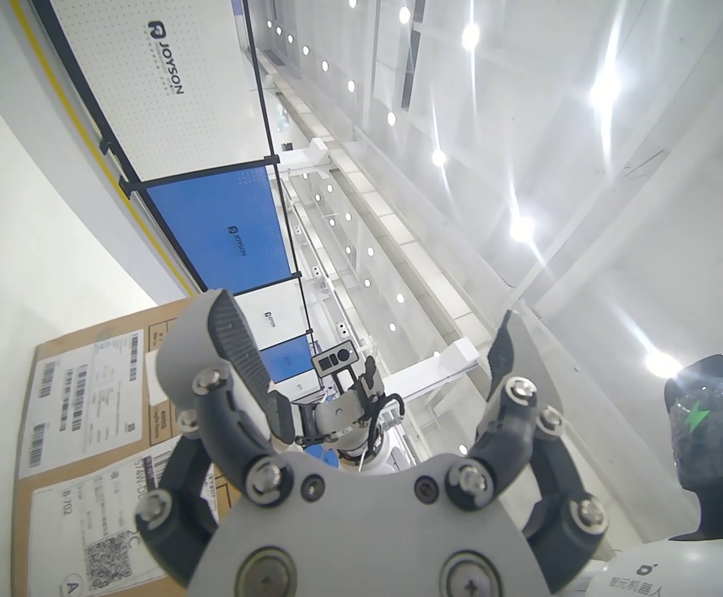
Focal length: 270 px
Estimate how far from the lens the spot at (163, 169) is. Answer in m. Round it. Maybe 1.89 m.
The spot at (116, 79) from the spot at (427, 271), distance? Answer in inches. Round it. About 214 in.
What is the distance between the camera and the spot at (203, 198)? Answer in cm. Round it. Estimated at 215 cm.
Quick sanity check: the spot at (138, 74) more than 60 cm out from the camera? yes
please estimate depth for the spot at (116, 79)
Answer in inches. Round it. Maybe 56 in.
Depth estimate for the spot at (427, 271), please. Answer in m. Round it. That's 6.03 m.
